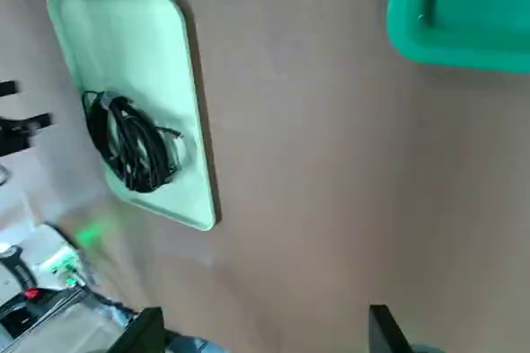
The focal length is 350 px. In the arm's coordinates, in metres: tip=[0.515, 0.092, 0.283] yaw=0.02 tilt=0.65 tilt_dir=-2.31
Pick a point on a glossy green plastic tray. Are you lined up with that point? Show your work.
Glossy green plastic tray: at (483, 18)
Where the gripper would land if it went straight down: (404, 110)
Offset right in the picture ~ 0.052 m
Offset up in the picture ~ 0.091 m
Picture right, in the arm's axes = (cos(yaw), sin(yaw)) = (cos(0.02), sin(0.02)) = (1.000, 0.020)
Picture up, in the arm's axes = (-sin(yaw), cos(yaw)) = (-0.020, 1.000)
Move = offset right * picture right + offset up * picture up = 0.052 * (1.000, 0.020) + 0.091 * (-0.020, 1.000) = (0.050, 0.092) m
New position = tip + move = (0.515, 0.092) + (0.050, 0.092) = (0.565, 0.184) m
Length of the move = sqrt(0.050**2 + 0.092**2) = 0.105 m
Lined up (within 0.02 m)? 0.105 >= 0.02, so no
